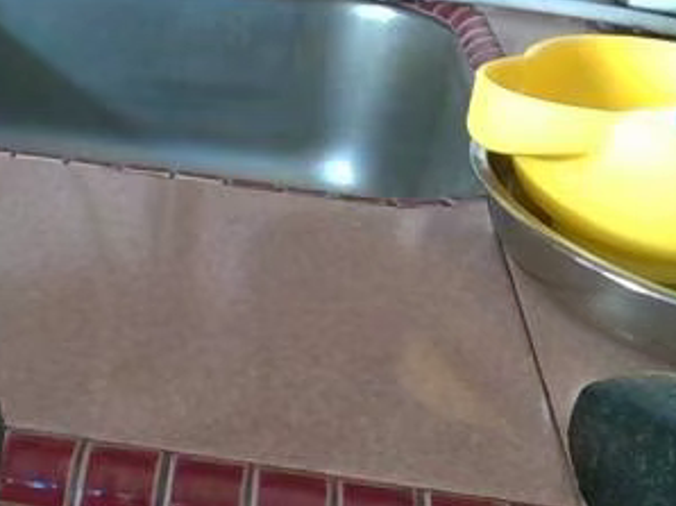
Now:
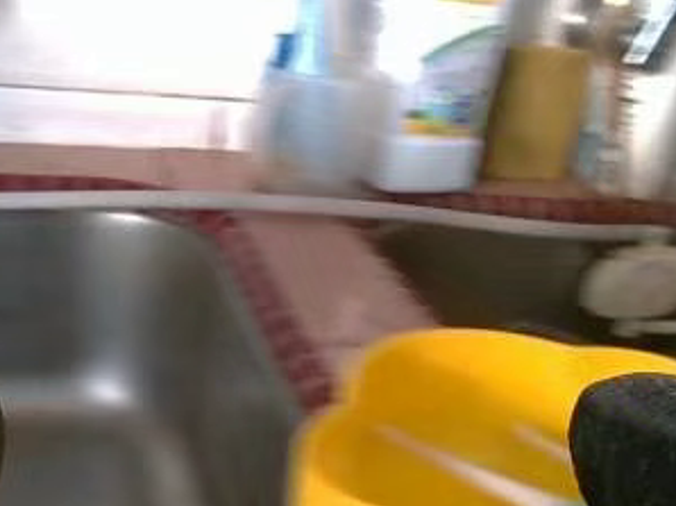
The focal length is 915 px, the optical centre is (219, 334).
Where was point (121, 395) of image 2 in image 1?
[349, 176]
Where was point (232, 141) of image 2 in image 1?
out of view
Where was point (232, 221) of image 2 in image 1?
[473, 14]
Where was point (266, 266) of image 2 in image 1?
[499, 46]
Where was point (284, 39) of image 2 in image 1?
out of view
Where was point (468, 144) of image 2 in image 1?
out of view
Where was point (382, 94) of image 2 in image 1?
out of view
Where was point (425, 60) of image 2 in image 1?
out of view
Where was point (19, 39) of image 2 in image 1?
out of view
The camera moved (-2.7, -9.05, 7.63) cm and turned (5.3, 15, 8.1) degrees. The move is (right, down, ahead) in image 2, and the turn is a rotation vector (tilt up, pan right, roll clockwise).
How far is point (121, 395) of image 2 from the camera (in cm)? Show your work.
In image 1: (349, 176)
Lens distortion: small
Without the rotation = (349, 176) rotated by (-5.3, -15, -8.1) degrees = (91, 263)
Shift in y = 263 - 395 = -132 px
Pixels from centre = 263 - 334 = -71 px
Depth = (focal length × move down - pixels from centre × move ahead) / shift = (915 × (-9.05) - (-71) × 7.63) / (-132) = (-8280.75 - (-541.73)) / (-132) = -7739.02 / (-132) = 58.6 cm
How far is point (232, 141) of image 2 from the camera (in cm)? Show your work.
In image 1: out of view, so can't triangulate
Depth ≈ 64.5 cm
